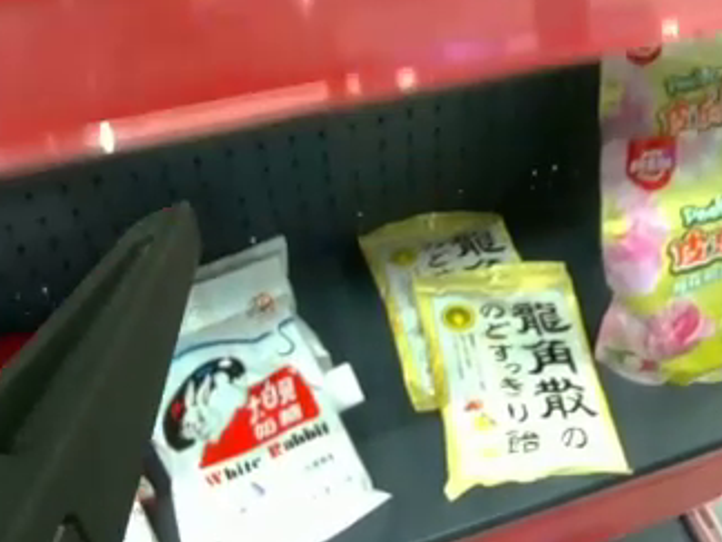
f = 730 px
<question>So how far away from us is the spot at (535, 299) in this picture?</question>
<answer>591 millimeters</answer>
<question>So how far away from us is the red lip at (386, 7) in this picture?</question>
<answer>175 millimeters</answer>
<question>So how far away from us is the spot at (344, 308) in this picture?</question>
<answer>623 millimeters</answer>
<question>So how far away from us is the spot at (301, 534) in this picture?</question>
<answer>489 millimeters</answer>
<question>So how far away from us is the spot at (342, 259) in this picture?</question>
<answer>660 millimeters</answer>
